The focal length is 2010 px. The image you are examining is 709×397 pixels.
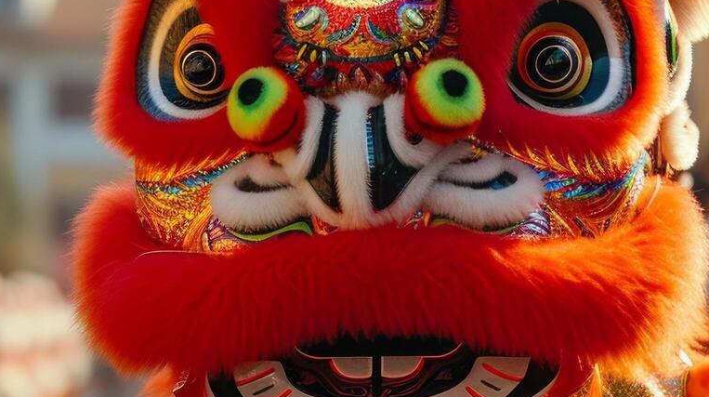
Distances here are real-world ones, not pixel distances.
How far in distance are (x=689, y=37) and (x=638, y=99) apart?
311mm

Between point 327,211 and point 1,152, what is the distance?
3310cm

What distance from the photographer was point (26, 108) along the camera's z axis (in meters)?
40.0

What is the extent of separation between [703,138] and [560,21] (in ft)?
42.1

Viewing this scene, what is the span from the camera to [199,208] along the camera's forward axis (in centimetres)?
311

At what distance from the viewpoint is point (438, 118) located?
2.89 metres

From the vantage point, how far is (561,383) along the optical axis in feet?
9.75

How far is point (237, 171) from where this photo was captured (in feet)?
10.0

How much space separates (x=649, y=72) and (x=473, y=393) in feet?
1.81

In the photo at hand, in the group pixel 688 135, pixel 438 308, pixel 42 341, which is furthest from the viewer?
pixel 42 341

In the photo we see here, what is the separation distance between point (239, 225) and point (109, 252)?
29cm

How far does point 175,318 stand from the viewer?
9.68ft

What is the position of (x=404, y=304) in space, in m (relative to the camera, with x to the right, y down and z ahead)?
(0.07, 0.15, 2.85)

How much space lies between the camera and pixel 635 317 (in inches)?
115

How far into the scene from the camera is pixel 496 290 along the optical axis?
113 inches

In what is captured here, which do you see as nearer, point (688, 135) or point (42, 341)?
point (688, 135)

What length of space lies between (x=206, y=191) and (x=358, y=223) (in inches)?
11.3

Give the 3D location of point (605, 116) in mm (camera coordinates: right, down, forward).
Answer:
(370, -122, 3004)

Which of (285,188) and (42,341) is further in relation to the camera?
(42,341)

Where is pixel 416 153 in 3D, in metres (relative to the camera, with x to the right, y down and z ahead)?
(0.09, -0.07, 2.94)

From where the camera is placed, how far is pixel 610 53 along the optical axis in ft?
10.0

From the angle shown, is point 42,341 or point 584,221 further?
point 42,341

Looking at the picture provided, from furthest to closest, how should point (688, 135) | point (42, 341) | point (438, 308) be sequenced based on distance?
point (42, 341) → point (688, 135) → point (438, 308)
